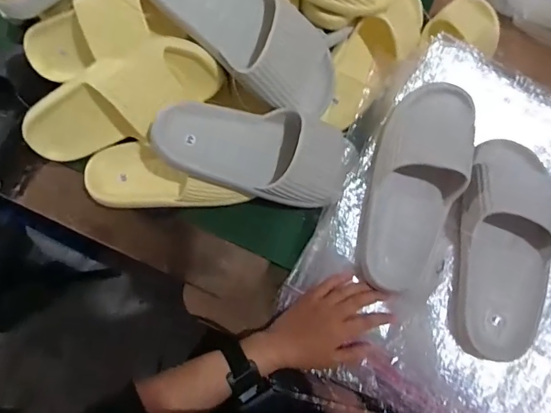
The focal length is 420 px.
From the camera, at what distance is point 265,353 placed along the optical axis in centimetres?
50.6

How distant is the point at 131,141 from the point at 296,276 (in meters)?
0.278

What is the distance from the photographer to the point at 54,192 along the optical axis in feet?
1.933

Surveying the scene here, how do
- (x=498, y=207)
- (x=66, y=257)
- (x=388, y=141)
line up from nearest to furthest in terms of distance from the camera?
(x=498, y=207)
(x=388, y=141)
(x=66, y=257)

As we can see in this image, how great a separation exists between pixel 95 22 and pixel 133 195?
0.667 ft

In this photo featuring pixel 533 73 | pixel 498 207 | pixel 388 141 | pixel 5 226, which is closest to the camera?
pixel 498 207

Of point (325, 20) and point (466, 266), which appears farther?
point (325, 20)

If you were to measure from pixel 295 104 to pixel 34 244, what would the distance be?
94.0 cm

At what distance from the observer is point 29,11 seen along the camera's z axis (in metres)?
0.527

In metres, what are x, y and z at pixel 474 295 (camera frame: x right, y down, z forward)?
(0.229, 0.103, 0.473)

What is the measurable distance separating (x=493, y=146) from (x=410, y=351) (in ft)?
0.882

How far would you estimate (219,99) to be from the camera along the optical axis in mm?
526

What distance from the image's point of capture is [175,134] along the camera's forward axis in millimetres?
472

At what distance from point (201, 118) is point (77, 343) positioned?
2.974ft

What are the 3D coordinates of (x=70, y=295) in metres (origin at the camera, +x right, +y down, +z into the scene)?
(-0.554, 0.241, 1.140)

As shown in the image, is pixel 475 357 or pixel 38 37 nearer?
pixel 475 357

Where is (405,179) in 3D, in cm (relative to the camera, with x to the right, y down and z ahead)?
(15.6, -3.2, 49.8)

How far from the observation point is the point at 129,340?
44.35 inches

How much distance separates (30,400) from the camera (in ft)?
3.488

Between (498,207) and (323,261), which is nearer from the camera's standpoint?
(498,207)

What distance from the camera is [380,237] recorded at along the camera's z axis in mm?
498

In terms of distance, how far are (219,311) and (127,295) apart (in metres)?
0.701

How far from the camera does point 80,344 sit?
1120 millimetres
